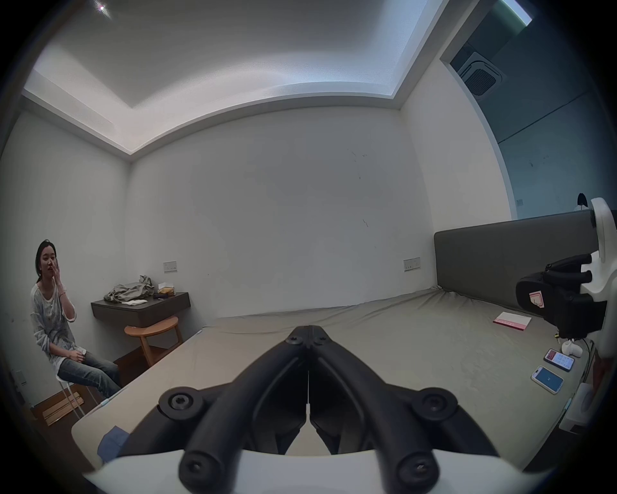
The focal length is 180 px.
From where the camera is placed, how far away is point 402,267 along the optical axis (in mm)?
1431

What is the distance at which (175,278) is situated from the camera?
1.41 metres

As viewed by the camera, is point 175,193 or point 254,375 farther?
point 175,193

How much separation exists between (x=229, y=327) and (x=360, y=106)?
91.62 inches

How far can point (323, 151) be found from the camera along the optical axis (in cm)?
144.2

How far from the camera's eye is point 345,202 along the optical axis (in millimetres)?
1437

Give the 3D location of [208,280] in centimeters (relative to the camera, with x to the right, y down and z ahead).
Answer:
(-87.0, 28.2, 141.8)

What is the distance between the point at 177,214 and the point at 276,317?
1.31 metres

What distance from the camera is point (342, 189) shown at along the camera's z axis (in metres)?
1.44

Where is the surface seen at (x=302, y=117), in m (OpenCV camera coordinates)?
(-0.062, -1.229, 1.443)

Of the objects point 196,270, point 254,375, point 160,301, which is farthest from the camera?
point 196,270

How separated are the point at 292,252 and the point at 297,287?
0.27 meters

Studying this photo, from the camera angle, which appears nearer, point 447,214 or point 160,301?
point 160,301

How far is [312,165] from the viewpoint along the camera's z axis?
4.720 ft

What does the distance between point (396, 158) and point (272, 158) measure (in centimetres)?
112.7

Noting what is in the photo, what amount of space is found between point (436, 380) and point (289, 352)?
2.281ft

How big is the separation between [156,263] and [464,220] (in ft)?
9.02

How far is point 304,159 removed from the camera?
1439mm

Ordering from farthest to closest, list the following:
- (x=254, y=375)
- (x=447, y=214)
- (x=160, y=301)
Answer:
1. (x=447, y=214)
2. (x=160, y=301)
3. (x=254, y=375)

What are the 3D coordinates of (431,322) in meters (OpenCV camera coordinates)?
(0.701, 0.425, 0.838)

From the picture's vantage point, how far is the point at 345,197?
56.61 inches

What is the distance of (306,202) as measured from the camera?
1.43m

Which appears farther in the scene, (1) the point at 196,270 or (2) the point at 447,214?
(1) the point at 196,270
